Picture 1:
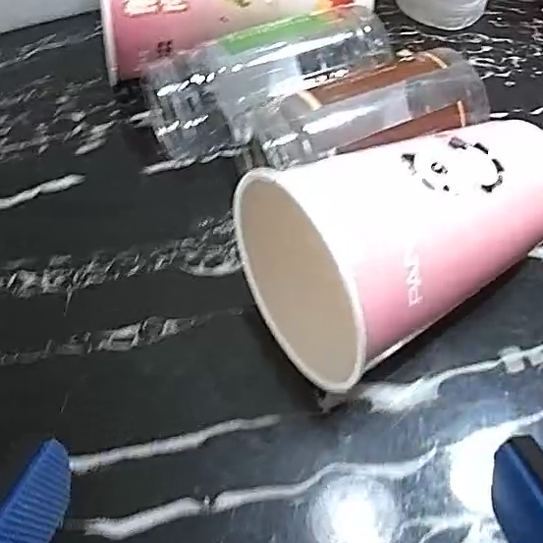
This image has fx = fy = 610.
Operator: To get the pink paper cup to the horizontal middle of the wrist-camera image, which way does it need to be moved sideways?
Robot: left
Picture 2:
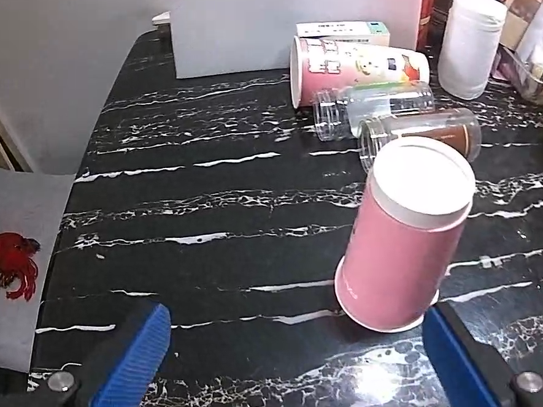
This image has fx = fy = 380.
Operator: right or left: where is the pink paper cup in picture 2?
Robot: right
